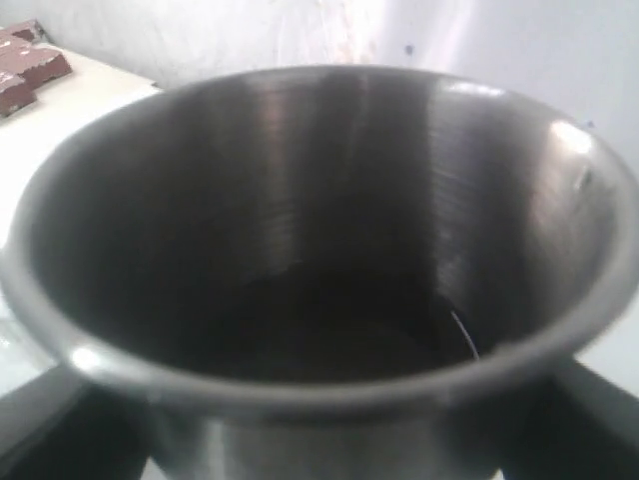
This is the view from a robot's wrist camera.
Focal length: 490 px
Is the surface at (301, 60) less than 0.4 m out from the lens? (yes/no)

no

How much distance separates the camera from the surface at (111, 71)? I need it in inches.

46

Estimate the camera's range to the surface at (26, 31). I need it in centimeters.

136

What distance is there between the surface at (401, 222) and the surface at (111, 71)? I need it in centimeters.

119

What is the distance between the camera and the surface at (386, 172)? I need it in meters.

0.13

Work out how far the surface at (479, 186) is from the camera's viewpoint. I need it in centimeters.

12

